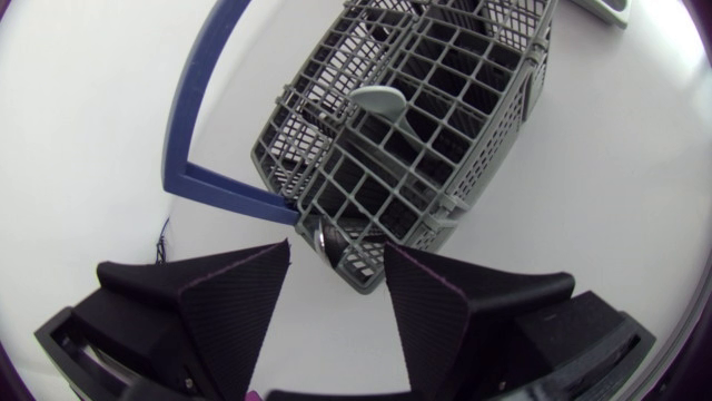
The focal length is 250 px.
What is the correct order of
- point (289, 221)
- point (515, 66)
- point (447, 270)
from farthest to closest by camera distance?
point (289, 221) → point (515, 66) → point (447, 270)

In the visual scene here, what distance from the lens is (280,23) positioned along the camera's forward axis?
1.509 ft

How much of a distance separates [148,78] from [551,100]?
695mm

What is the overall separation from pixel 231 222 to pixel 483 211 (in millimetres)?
390

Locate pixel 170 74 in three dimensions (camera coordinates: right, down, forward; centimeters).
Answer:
(-39.8, -24.5, 43.5)

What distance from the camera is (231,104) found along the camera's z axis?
50.1 cm

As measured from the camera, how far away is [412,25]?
130 millimetres

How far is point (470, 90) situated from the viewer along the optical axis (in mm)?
111

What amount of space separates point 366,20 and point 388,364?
31.9cm

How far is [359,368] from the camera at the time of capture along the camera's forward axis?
231mm

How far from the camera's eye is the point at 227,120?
0.494 meters

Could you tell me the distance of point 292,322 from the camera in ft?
0.976

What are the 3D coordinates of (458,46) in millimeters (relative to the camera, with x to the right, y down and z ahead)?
(63, -76, 116)

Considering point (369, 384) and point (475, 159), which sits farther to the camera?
point (369, 384)

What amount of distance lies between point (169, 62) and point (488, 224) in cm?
64.1

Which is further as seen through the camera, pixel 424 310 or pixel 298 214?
pixel 298 214

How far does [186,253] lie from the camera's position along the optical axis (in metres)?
0.529

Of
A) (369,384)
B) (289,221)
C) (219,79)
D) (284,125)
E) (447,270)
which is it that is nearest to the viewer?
(447,270)

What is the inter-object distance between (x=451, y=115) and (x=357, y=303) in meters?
0.218

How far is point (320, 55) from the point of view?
179 mm

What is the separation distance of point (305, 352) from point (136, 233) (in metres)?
0.701

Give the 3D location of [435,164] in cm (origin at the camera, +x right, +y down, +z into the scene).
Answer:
(4.5, -0.9, 11.9)

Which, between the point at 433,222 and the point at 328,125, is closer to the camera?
the point at 433,222
